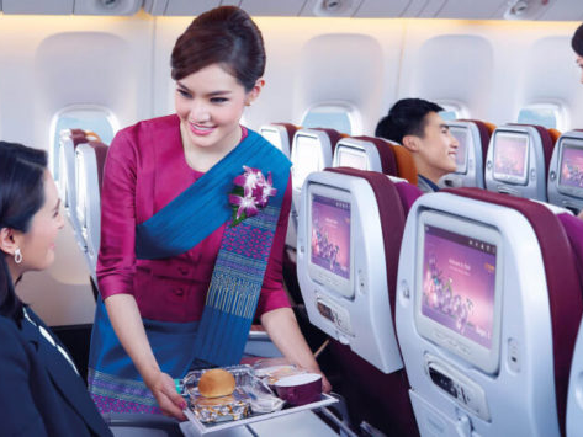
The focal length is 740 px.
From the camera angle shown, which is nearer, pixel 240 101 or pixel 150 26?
pixel 240 101

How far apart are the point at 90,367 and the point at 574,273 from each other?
4.52 ft

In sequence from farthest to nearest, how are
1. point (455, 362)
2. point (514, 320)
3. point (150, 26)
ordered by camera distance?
point (150, 26), point (455, 362), point (514, 320)

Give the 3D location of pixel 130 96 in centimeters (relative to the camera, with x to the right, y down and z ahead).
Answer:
(-156, -118, 726)

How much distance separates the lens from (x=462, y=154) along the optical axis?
21.1 ft

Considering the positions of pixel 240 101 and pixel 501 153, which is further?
pixel 501 153

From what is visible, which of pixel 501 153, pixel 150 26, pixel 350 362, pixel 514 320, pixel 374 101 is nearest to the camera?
pixel 514 320

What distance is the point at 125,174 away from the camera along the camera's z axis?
194 centimetres

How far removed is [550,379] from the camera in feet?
4.04

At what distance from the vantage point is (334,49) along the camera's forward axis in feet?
26.5

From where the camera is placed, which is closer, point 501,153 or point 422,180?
point 422,180

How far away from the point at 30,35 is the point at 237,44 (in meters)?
5.54

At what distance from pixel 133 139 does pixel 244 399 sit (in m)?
0.77

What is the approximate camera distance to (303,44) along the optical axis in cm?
791

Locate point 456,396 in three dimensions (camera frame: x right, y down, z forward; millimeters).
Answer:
(330, 357, 1476)

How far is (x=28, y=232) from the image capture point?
1.48 meters

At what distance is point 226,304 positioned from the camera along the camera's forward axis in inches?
78.7

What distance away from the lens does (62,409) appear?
4.67 feet

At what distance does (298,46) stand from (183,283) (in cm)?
618

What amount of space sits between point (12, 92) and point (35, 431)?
6022 millimetres

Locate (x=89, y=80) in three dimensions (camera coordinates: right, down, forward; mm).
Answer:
(-1876, -1283, 7008)

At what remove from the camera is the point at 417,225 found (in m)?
1.53

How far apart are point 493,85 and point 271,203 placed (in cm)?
761
